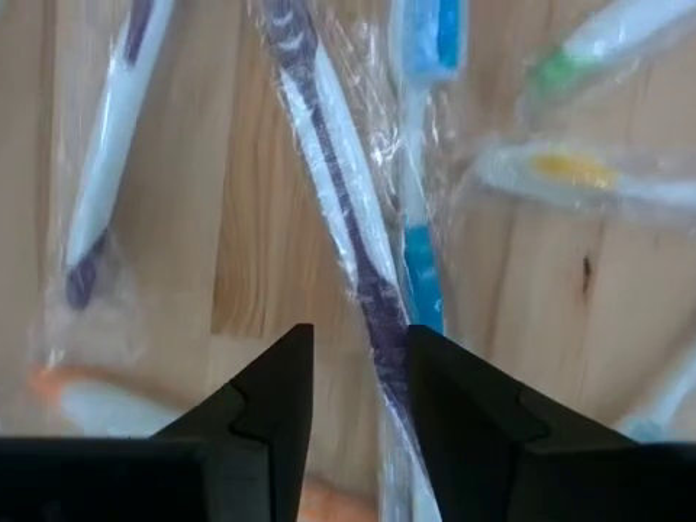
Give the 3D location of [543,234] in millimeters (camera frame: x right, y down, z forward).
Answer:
(53, -7, 131)

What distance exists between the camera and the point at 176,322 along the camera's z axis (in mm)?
122

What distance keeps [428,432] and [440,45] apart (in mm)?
91

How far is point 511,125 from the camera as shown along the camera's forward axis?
0.413ft

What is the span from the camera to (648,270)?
136mm

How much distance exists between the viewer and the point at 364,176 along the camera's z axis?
0.398ft

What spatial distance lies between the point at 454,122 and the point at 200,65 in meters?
0.066

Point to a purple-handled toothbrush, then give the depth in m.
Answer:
[342, 203], 0.122 m

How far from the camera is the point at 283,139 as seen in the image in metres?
0.119

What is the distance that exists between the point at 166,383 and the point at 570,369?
11.4cm

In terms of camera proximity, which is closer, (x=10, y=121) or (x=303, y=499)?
(x=10, y=121)

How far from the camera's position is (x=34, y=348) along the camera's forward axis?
11.9cm

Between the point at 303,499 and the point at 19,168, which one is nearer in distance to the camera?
the point at 19,168

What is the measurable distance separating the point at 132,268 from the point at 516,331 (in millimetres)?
106

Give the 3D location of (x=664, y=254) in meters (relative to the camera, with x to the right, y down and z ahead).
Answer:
(0.088, -0.002, 0.136)

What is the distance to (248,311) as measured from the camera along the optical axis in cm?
12.4

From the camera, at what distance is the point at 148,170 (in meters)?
0.116
